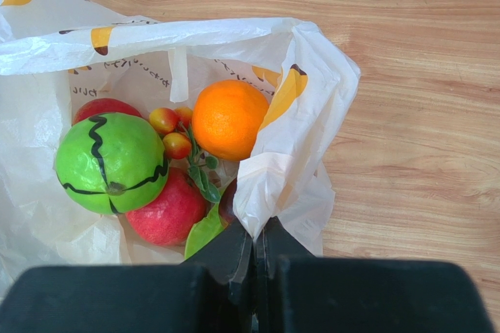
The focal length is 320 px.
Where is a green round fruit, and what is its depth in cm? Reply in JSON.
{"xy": [110, 162], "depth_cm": 21.6}
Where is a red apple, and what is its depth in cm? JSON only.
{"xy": [167, 215], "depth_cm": 28.8}
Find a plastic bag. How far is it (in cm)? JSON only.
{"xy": [17, 146], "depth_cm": 24.4}
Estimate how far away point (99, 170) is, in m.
0.214
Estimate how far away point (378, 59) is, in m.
0.330
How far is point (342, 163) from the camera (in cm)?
32.9
